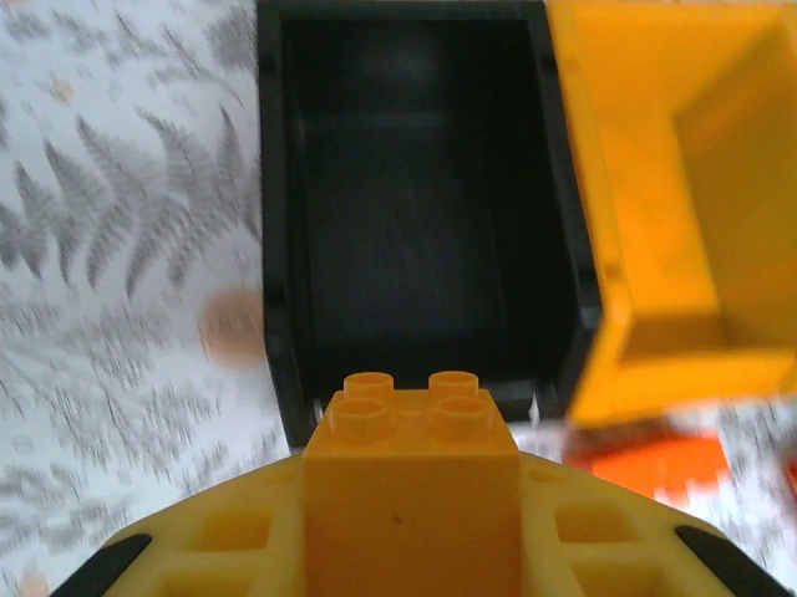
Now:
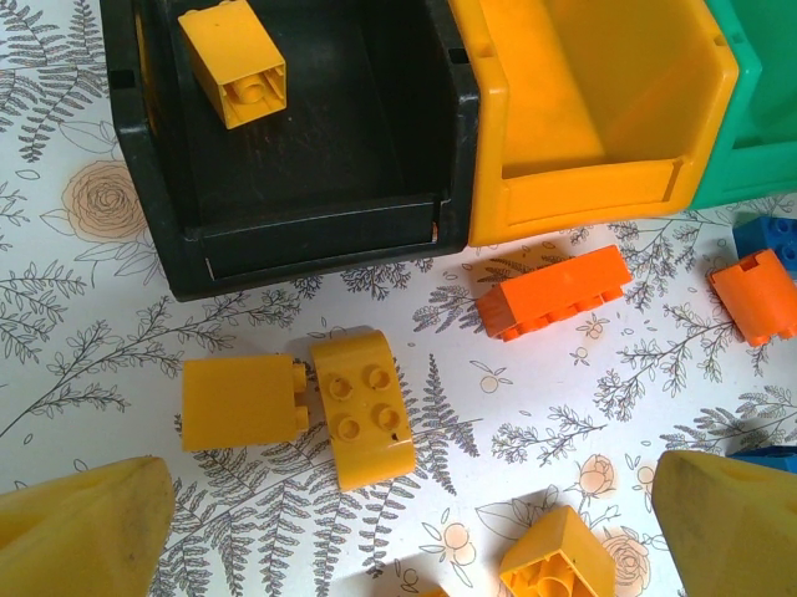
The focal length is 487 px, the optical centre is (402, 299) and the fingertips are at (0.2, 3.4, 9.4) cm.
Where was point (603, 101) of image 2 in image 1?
[727, 254]
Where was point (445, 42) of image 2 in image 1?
[575, 260]
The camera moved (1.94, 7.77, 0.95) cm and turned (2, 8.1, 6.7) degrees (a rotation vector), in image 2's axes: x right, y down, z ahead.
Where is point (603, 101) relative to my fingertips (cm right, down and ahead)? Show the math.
Same point in image 1: (727, 254)
Lens distortion: small
Without the rotation = (727, 254) rotated by (-2, -8.1, -6.7) degrees = (629, 243)
Disparity in y = 243 − 101 = 142 px
Pixels from centre = 243 − 299 = -56 px
Depth = (focal length × move down − pixels from centre × move ahead) ÷ disparity = (487 × 7.77 − (-56) × 0.95) ÷ 142 = (3783.99 − (-53.2)) ÷ 142 = 3837.19 ÷ 142 = 27.0 cm
Right of the camera ≈ 11.3 cm
Down from the camera ≈ -11.1 cm
From the fingertips = (right, down, depth) − fingertips = (11.3, -11.1, 27.0) − (0.2, 3.4, 9.4) = (11.1, -14.5, 17.6) cm
Is that point where the fingertips would close? no
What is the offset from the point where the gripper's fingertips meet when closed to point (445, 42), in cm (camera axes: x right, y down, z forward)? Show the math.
Same point in image 1: (575, 260)
Lens distortion: small
Without the rotation = (575, 260) rotated by (-2, -8.1, -6.7) degrees = (496, 263)
Disparity in y = 263 − 42 = 221 px
Pixels from centre = 263 − 299 = -36 px
Depth = (focal length × move down − pixels from centre × move ahead) ÷ disparity = (487 × 7.77 − (-36) × 0.95) ÷ 221 = (3783.99 − (-34.2)) ÷ 221 = 3818.19 ÷ 221 = 17.3 cm
Right of the camera = (x − centre x) × depth ÷ focal length = (445 − 402) × 17.3 ÷ 487 = 1.5 cm
Down from the camera = (y − centre y) × depth ÷ focal length = (42 − 299) × 17.3 ÷ 487 = -9.1 cm
From the fingertips = (right, down, depth) − fingertips = (1.5, -9.1, 17.3) − (0.2, 3.4, 9.4) = (1.3, -12.5, 7.9) cm
Is that point where the fingertips would close? no
